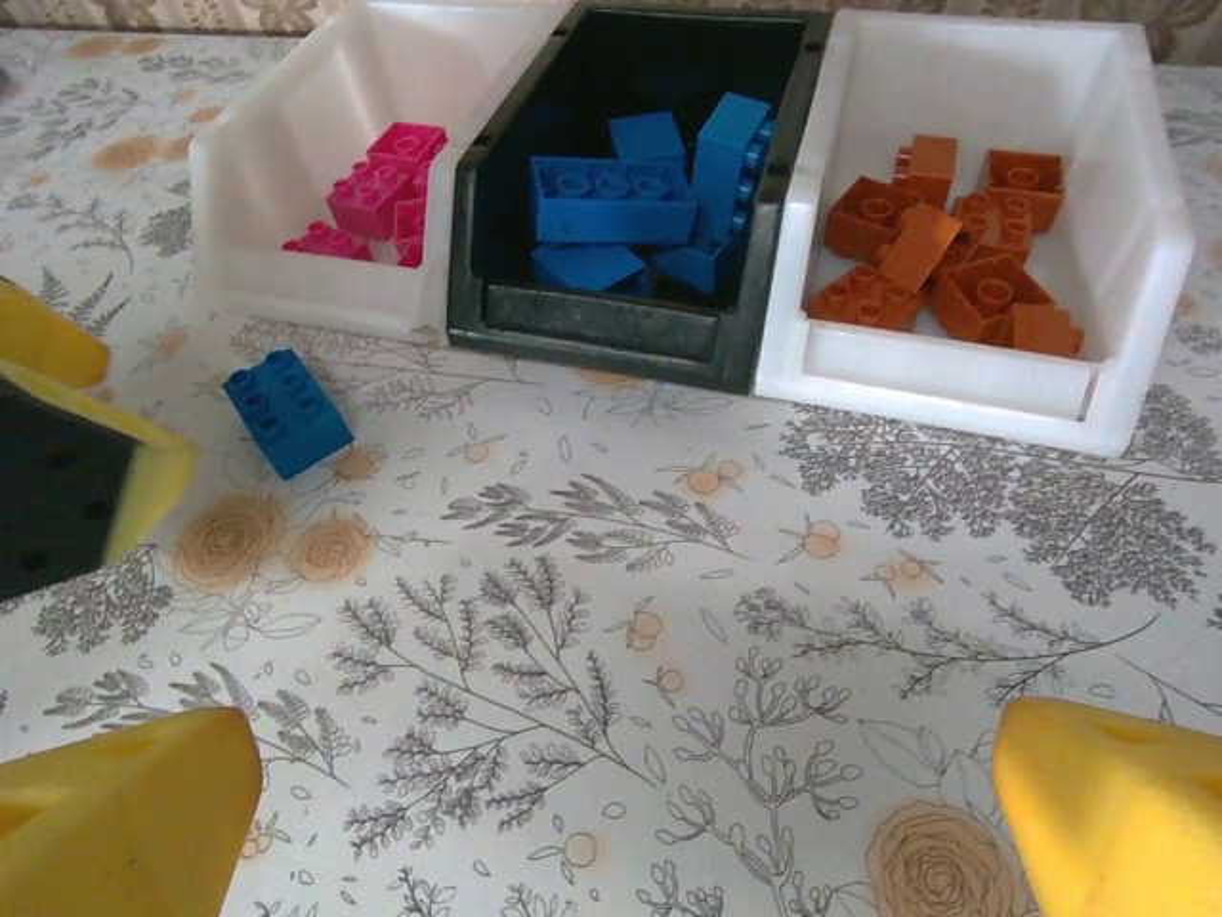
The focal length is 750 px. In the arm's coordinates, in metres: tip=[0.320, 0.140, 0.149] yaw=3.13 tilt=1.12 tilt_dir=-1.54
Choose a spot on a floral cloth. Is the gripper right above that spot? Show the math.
Floral cloth: at (592, 640)
Going straight down, the gripper lands at: (670, 907)
Gap right in the image ~ -0.021 m
Gap up in the image ~ 0.076 m
Image right, in the arm's axes = (cos(yaw), sin(yaw)) = (cos(3.13), sin(3.13)) = (-1.000, 0.012)
Image up, in the arm's axes = (-sin(yaw), cos(yaw)) = (-0.012, -1.000)
Move = gap right * image right + gap up * image up = -0.021 * (-1.000, 0.012) + 0.076 * (-0.012, -1.000) = (0.020, -0.076) m
New position = tip + move = (0.320, 0.140) + (0.020, -0.076) = (0.340, 0.064) m
Length of the move = sqrt(0.020**2 + (-0.076)**2) = 0.079 m
Lined up (within 0.02 m)? 0.079 >= 0.02, so no
